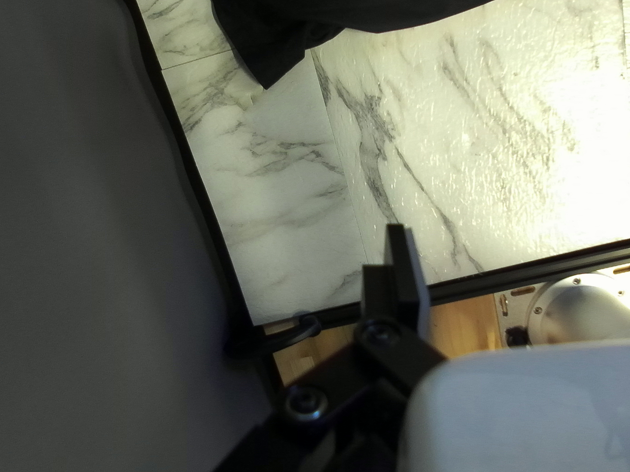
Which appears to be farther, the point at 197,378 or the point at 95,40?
the point at 197,378

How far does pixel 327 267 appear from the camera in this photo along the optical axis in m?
0.564

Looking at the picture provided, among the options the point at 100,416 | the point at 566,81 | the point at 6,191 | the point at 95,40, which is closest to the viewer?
the point at 6,191

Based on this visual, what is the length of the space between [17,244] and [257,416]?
382 mm

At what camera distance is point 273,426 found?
0.095m

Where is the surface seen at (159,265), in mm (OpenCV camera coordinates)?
(-146, 29, 466)

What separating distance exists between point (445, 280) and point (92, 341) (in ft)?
1.225

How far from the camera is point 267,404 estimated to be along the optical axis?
0.634 meters

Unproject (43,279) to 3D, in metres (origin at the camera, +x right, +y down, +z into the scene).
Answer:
(-0.180, 0.029, 0.333)

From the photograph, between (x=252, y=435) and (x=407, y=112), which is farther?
(x=407, y=112)

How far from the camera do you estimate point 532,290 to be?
0.562 m

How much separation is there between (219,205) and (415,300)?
18.21 inches

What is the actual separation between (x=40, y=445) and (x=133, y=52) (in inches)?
14.33

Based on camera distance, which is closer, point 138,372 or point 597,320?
point 138,372

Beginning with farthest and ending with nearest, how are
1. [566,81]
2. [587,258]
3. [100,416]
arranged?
[587,258] → [566,81] → [100,416]

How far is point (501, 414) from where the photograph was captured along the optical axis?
0.070 metres

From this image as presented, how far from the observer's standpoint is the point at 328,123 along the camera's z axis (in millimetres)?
514

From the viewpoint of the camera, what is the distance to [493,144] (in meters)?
0.506

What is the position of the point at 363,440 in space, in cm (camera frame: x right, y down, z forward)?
(1.1, 4.6, 10.6)

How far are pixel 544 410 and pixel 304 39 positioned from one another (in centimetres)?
45.7

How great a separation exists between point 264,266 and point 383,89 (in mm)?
239

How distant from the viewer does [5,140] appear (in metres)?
0.328

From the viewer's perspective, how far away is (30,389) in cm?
30.6
